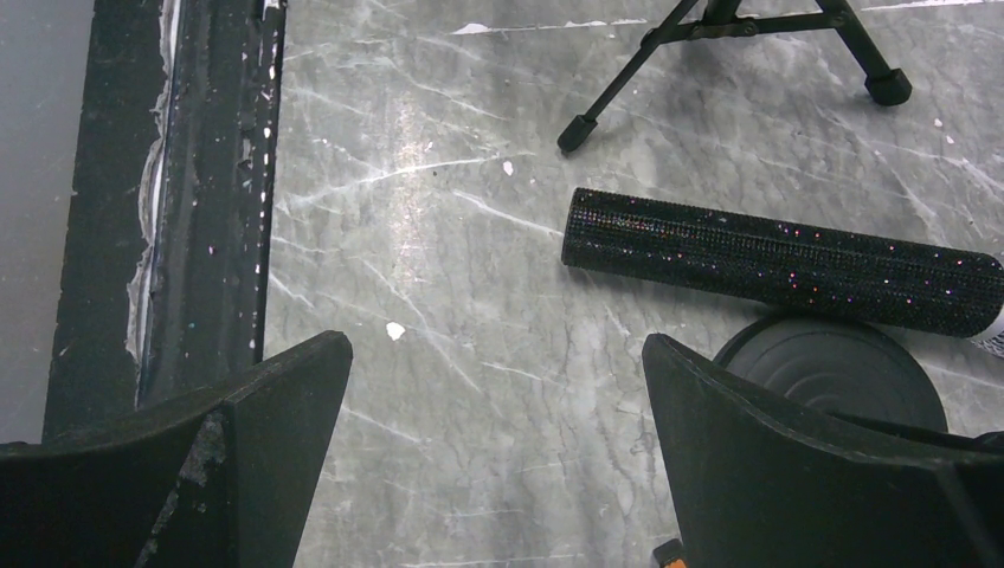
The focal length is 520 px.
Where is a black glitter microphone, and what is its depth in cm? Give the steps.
Position in the image: (845, 275)
Endpoints: (782, 305), (798, 225)
Apparent size = sqrt((798 - 782)**2 + (305 - 225)**2) = 82 px
True size ~ 3.7 cm
Distance = focal length * true size / apparent size = 520 * 3.7 / 82 = 23.5 cm
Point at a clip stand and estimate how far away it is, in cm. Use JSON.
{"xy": [720, 24], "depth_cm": 26.0}
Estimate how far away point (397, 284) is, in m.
0.275
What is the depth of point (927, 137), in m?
0.266
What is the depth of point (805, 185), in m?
0.267
